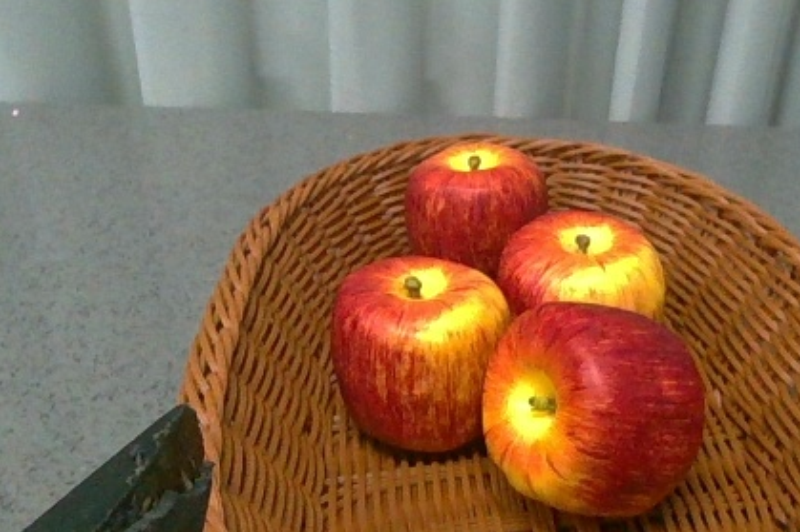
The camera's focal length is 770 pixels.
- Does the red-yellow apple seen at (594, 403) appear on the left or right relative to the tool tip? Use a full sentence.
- With the gripper as reference, the red-yellow apple seen at (594, 403) sits to the right.
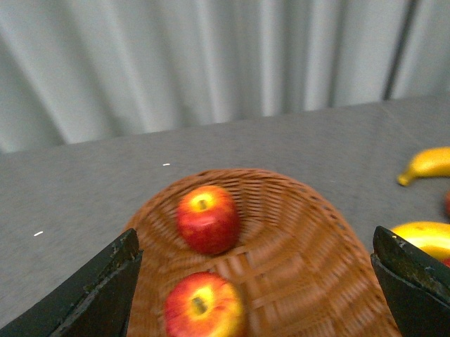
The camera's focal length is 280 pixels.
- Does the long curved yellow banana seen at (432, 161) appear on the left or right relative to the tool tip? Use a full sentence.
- With the gripper as reference, the long curved yellow banana seen at (432, 161) sits to the right.
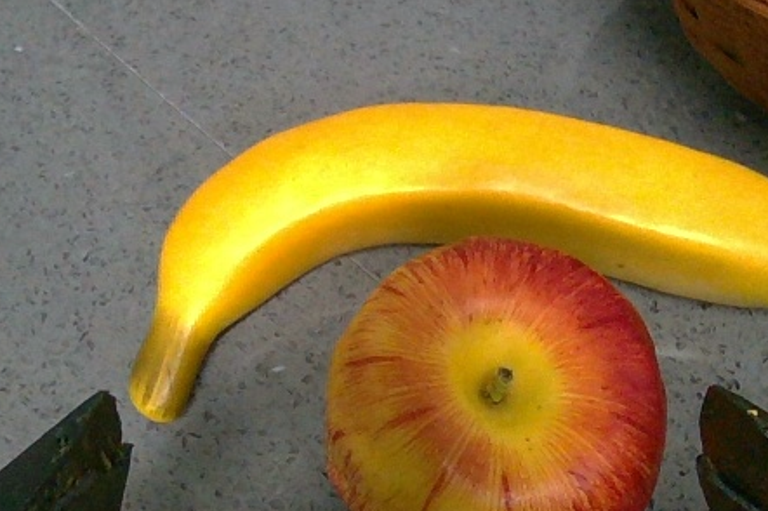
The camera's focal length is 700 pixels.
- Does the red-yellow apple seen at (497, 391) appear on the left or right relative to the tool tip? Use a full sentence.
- With the gripper as reference, the red-yellow apple seen at (497, 391) sits to the right.
